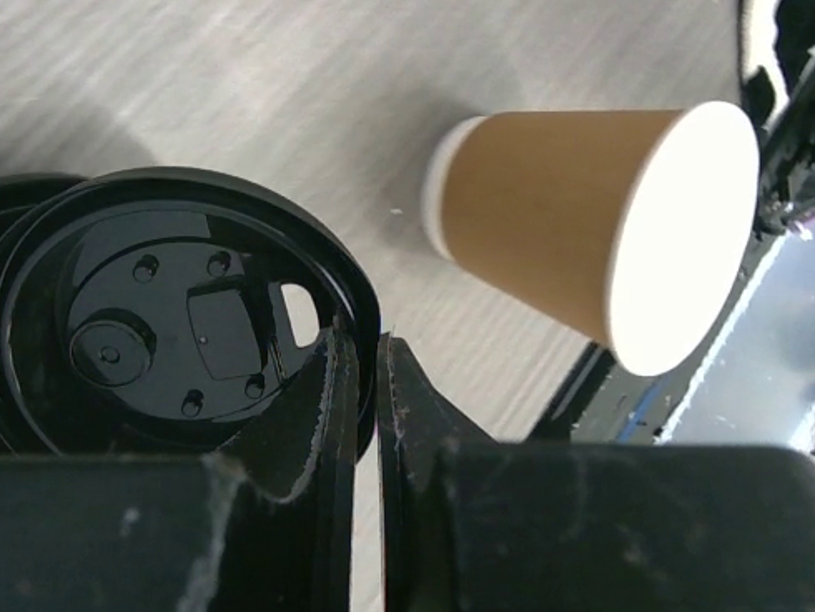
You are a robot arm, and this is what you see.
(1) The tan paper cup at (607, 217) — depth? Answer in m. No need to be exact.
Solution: 0.18 m
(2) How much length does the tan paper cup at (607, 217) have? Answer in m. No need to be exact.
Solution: 0.11 m
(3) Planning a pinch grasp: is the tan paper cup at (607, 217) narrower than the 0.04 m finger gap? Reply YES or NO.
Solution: NO
